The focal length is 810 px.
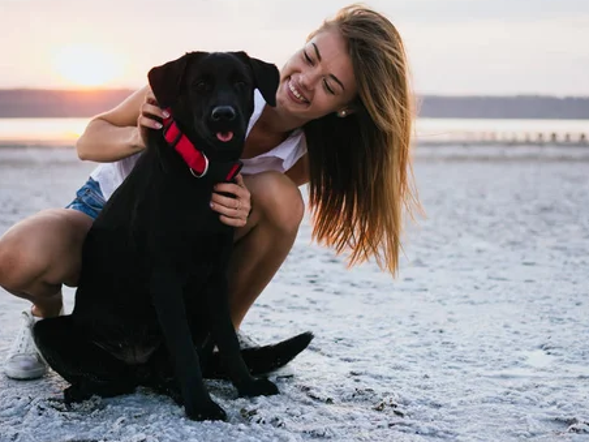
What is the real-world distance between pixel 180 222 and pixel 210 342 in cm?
55

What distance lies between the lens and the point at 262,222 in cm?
314

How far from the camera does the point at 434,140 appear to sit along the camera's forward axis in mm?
29208

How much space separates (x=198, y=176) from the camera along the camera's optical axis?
2.50 m

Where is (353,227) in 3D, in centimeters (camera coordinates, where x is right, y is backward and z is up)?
(26, -351, -3)

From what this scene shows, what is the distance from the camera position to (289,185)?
10.5 feet

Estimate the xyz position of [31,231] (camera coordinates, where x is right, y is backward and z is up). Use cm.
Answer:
(-92, -284, -4)

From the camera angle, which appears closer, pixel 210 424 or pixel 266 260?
pixel 210 424

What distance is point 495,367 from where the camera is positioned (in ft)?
10.4

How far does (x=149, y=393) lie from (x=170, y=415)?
0.94 feet

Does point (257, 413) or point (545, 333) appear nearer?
point (257, 413)

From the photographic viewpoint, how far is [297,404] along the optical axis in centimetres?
267

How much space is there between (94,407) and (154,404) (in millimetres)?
192

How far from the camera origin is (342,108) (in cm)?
325

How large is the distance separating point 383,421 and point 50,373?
134 centimetres

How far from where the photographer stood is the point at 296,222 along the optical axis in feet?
10.3

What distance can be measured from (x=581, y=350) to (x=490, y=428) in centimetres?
105

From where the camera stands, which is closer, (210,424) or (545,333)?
(210,424)

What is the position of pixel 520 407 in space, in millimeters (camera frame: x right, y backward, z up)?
(749, -2675, -617)

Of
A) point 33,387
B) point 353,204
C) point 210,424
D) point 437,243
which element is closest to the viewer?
point 210,424

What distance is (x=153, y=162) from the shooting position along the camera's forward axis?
8.41 feet

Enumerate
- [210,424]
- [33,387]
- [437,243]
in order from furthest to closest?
1. [437,243]
2. [33,387]
3. [210,424]

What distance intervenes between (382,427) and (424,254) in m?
3.63
